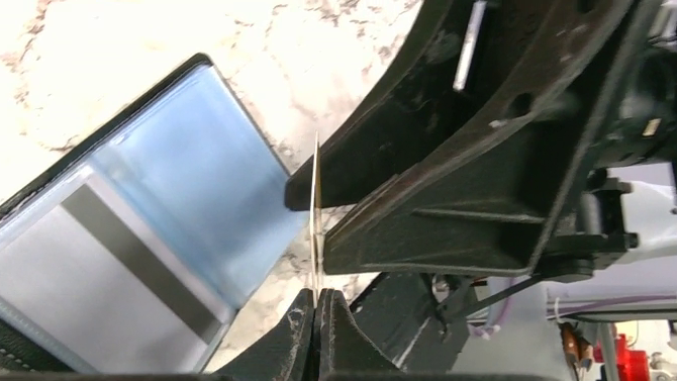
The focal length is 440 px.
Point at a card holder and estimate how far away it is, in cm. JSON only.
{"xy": [104, 274], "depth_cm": 16.6}
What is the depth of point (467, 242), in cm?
16.7
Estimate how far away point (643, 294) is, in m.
0.663
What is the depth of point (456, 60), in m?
0.180
